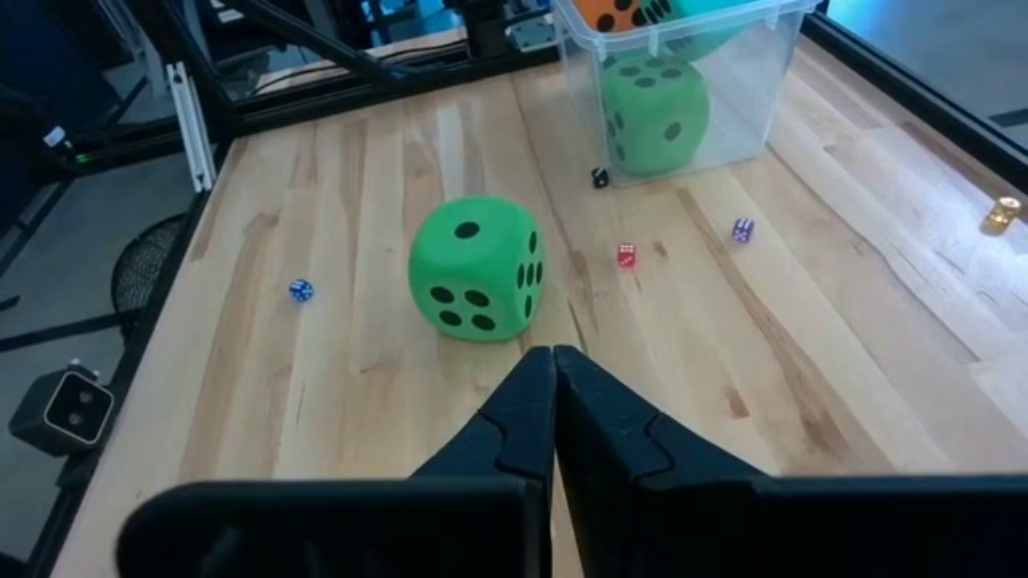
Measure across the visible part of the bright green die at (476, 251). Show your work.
True size ≈ 10.3 cm
Edges: (476, 196), (476, 339)
Size in the image = 339 - 196 = 143 px
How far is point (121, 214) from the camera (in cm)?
222.9
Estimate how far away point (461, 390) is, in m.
0.37
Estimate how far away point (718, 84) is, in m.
0.42
